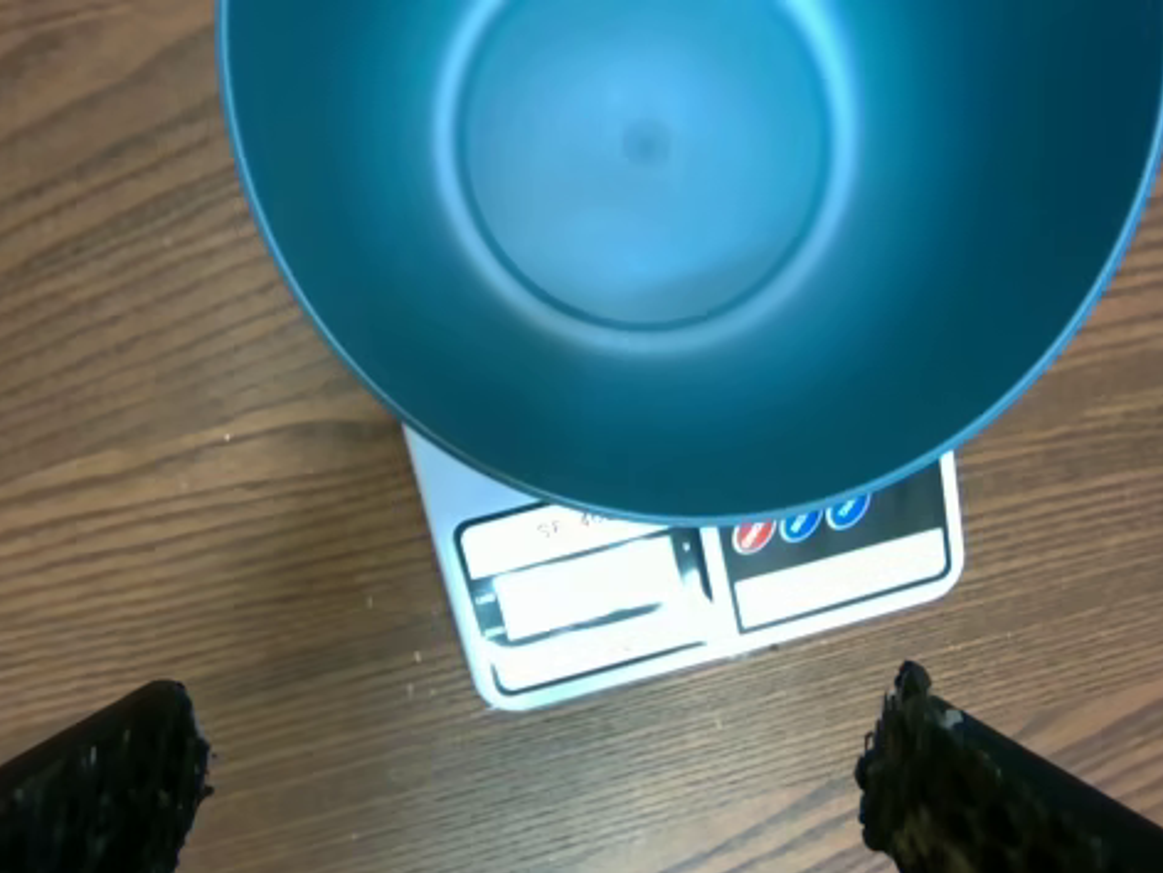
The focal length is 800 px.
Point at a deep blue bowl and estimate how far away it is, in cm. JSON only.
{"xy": [701, 242], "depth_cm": 20.5}
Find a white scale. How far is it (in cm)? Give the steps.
Pixel: (602, 602)
Edges: (441, 570), (946, 590)
Size in the image = √((946 − 441)² + (590 − 570)²) = 505 px
Real size ≈ 15.2 cm
Depth = focal length × real size / size in the image = 800 × 15.2 / 505 = 24.1 cm
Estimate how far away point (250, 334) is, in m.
0.235
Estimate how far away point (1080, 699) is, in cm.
26.5
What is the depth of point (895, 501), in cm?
23.5
